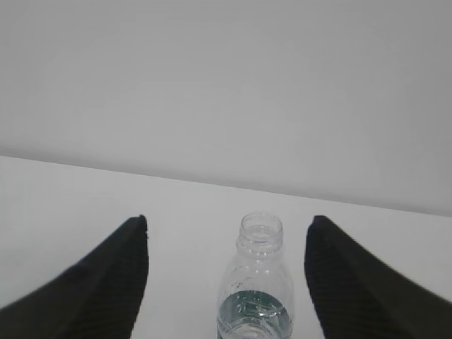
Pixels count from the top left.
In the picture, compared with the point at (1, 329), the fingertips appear higher.
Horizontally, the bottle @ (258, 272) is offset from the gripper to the right.
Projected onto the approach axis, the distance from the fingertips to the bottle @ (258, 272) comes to 82 mm.
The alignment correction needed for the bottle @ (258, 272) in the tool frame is 24 mm to the right and 96 mm down.
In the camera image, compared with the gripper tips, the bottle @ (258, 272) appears lower.
